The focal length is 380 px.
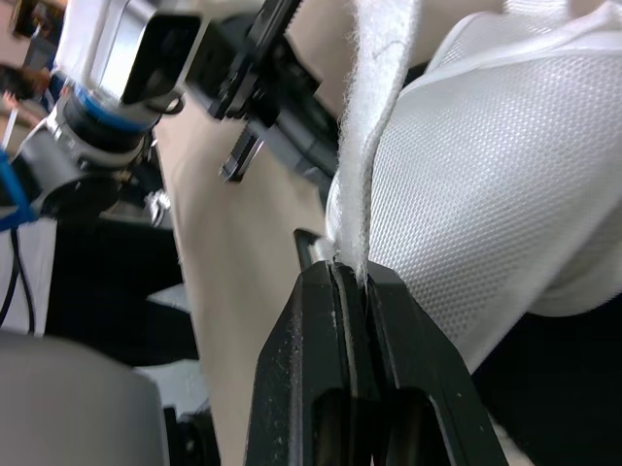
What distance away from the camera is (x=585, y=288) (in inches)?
3.58

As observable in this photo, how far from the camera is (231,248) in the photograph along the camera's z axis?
291 mm

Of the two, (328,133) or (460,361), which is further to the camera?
(328,133)

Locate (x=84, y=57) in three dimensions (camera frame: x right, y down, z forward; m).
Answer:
(-0.091, -0.070, 0.151)

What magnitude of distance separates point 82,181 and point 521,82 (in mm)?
292

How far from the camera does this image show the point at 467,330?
93 mm

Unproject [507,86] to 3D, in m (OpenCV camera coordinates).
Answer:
(0.058, -0.043, 0.110)

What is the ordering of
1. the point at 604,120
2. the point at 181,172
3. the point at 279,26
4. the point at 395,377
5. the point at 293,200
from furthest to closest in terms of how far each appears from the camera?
the point at 181,172 → the point at 293,200 → the point at 279,26 → the point at 604,120 → the point at 395,377

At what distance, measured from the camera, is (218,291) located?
0.951 ft

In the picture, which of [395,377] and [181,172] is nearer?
[395,377]

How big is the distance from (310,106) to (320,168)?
2.8cm

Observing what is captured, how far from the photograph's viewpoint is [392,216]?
116 millimetres

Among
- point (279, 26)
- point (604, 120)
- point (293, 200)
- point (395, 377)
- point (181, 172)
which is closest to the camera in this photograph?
point (395, 377)

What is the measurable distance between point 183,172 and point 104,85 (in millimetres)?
231

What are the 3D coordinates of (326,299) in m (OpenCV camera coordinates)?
(0.003, 0.012, 0.070)

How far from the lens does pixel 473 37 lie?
13.5 cm

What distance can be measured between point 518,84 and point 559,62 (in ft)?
0.035

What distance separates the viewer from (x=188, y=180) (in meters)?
0.369

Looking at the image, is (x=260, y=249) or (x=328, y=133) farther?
(x=260, y=249)

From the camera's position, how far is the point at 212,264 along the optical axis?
0.303m

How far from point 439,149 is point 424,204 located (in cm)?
1.9

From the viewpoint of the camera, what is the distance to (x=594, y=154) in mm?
88
